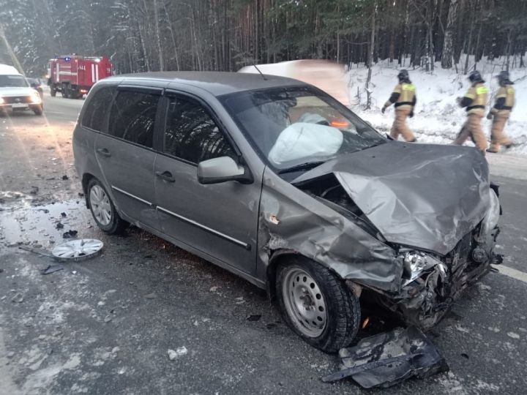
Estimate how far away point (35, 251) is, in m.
4.465
